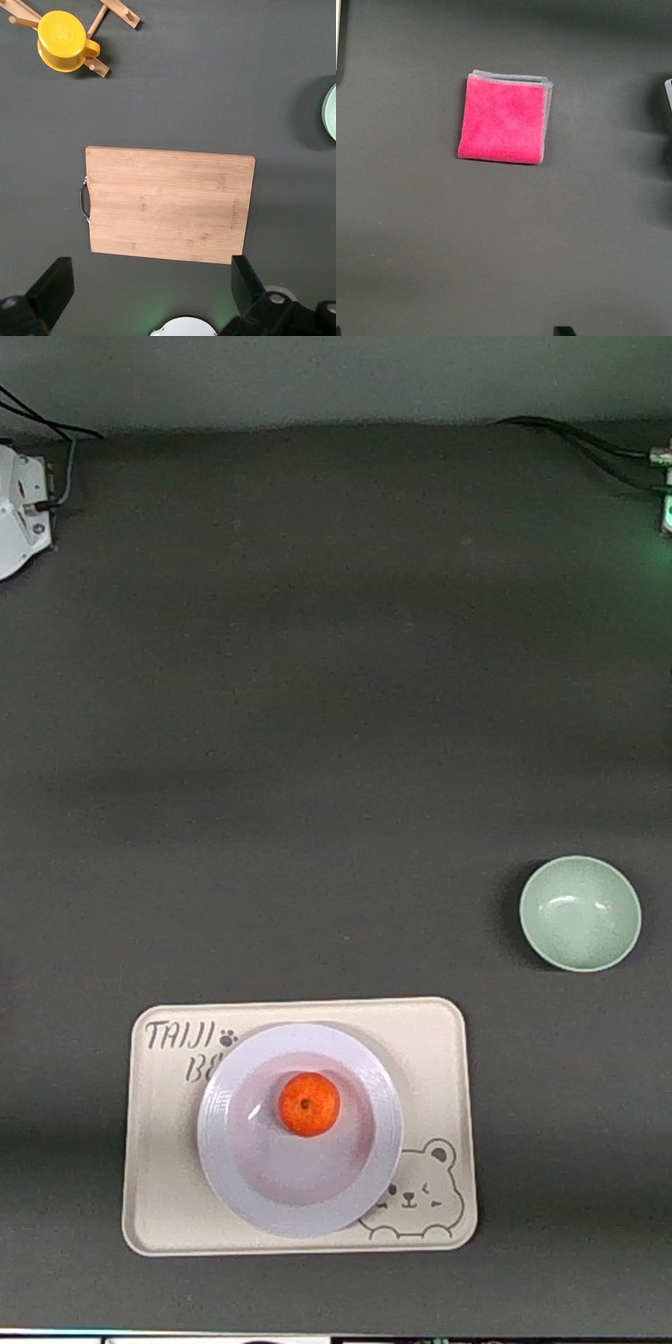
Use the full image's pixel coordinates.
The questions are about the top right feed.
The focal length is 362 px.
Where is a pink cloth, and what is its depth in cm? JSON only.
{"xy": [504, 118], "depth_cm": 50.1}
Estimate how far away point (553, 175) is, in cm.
53.1
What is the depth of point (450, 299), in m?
0.568
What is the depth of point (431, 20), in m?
0.497
